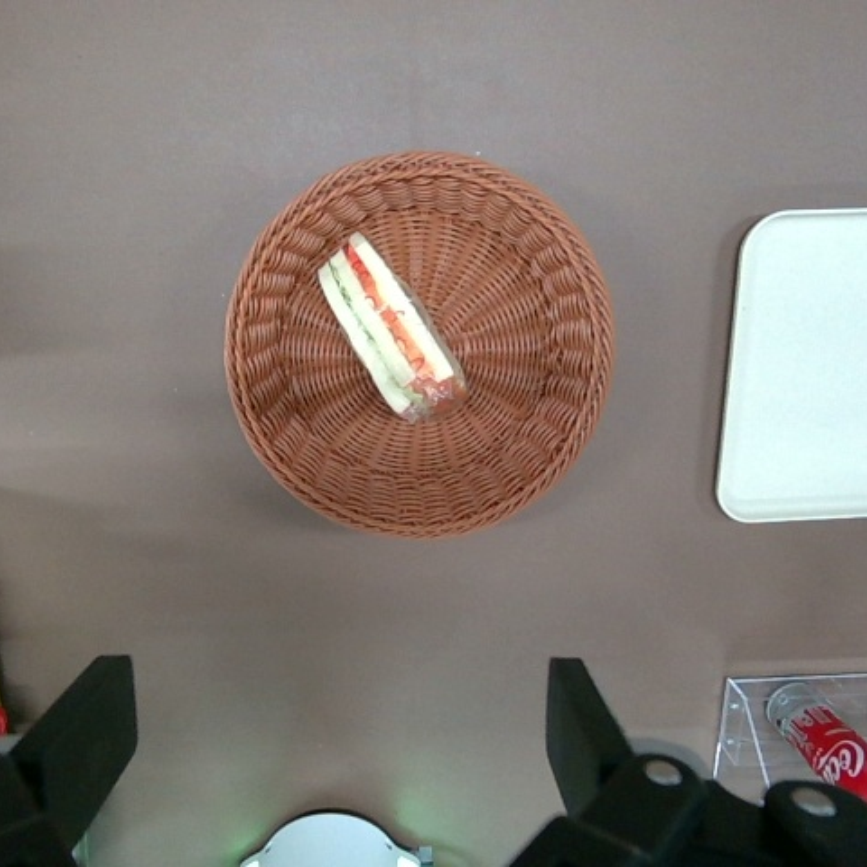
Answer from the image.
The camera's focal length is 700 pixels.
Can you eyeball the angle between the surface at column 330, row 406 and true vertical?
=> 89°
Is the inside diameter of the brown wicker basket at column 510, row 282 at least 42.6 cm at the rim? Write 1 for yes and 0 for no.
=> 0
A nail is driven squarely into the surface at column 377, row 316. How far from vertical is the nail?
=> 45°
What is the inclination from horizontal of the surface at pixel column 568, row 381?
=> 59°
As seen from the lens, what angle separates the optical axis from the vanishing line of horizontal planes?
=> 74°
